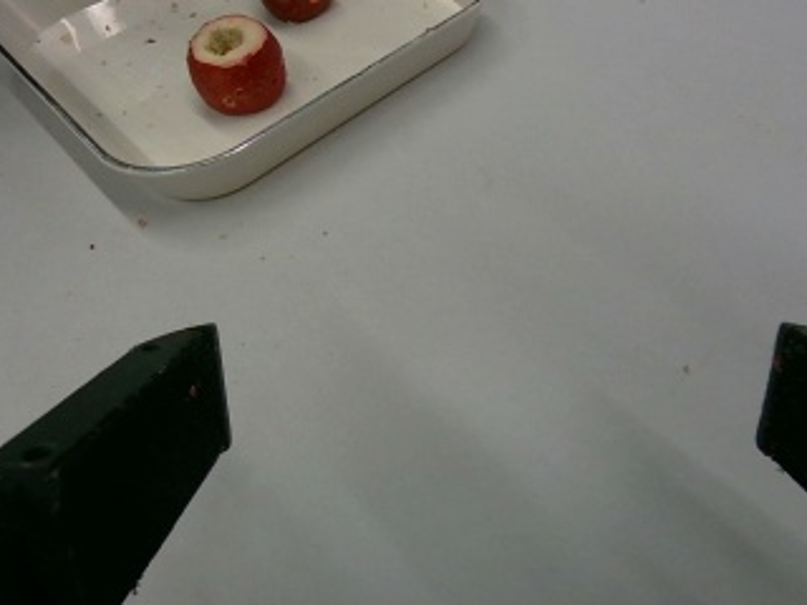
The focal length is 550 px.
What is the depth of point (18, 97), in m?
0.20
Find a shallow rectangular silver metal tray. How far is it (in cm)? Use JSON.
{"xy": [94, 51], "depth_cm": 20.8}
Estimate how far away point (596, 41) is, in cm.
20.2
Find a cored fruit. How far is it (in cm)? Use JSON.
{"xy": [235, 59], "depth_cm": 16.7}
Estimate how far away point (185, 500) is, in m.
0.08
